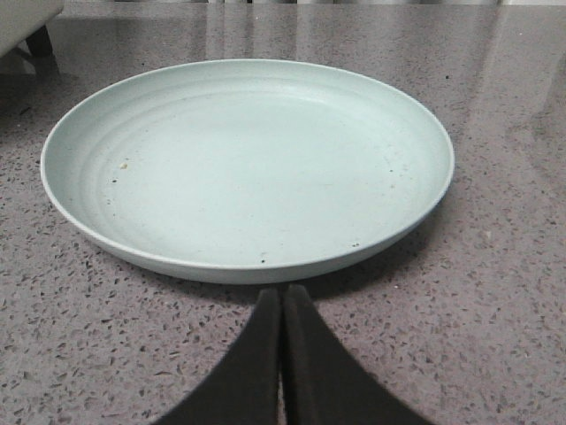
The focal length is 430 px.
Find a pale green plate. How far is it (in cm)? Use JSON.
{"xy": [248, 169], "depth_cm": 24.0}
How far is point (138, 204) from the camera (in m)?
0.213
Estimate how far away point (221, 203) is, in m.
0.216
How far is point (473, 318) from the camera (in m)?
0.166
